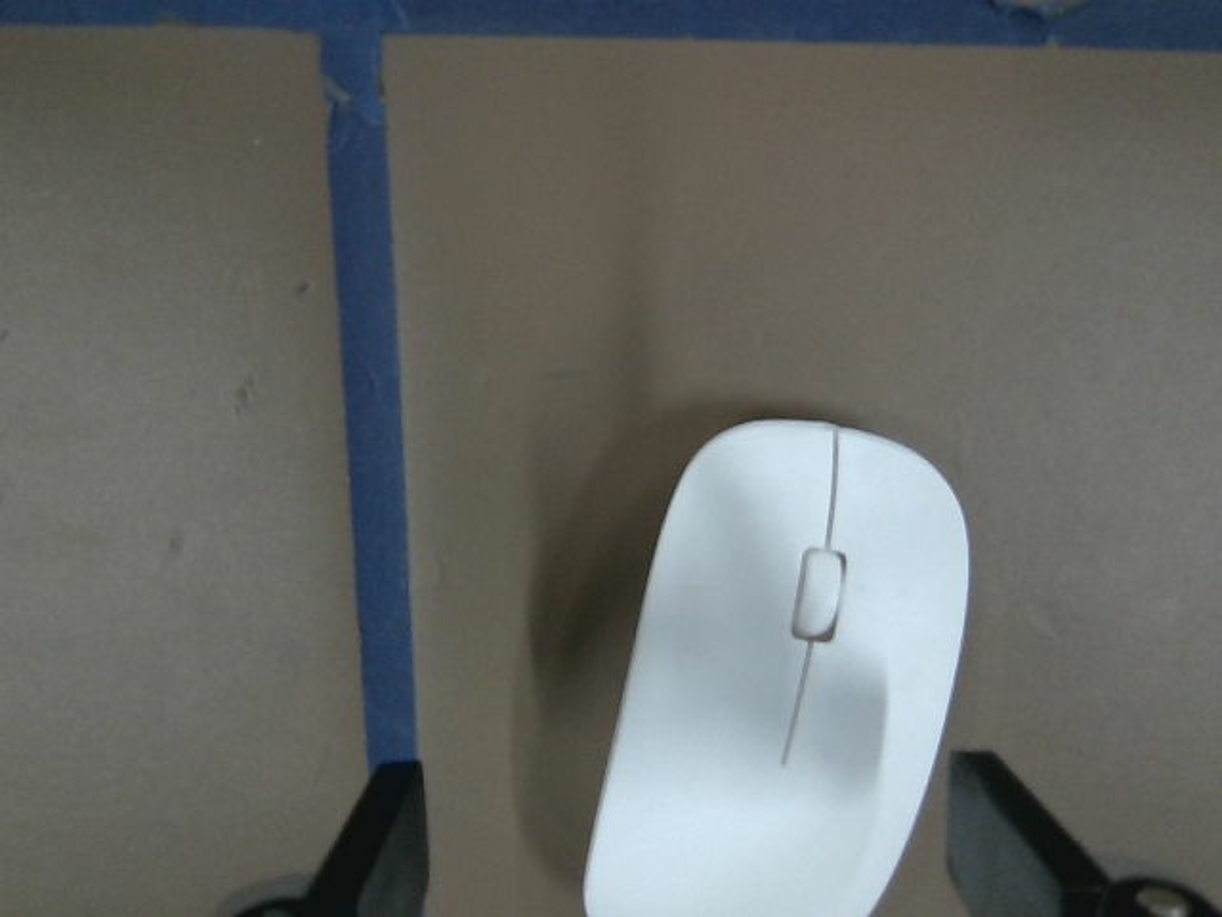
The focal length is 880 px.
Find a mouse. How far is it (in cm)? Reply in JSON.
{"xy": [791, 686], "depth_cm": 15.7}
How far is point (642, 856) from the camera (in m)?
0.166
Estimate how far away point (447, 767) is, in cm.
17.7
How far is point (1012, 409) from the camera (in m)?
0.164
